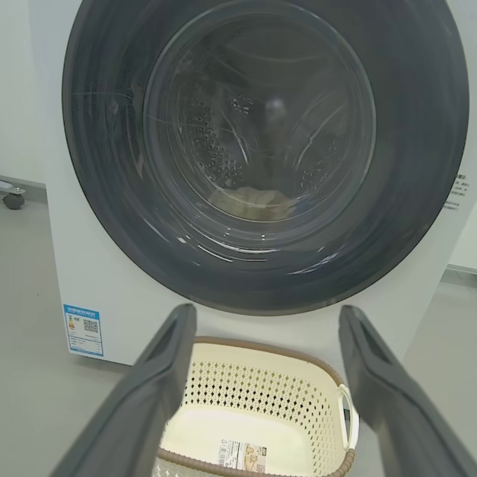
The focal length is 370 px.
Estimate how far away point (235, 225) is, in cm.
55.6
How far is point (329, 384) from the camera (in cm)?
58.4
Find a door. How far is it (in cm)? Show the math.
Pixel: (418, 148)
Edge pixels: (71, 155), (462, 155)
Span in pixels = 462 - 71 = 391 px
Physical span: about 46.4 cm
Depth = focal length * physical span / span in pixels = 370 * 46.4 / 391 = 43.9 cm
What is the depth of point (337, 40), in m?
0.41
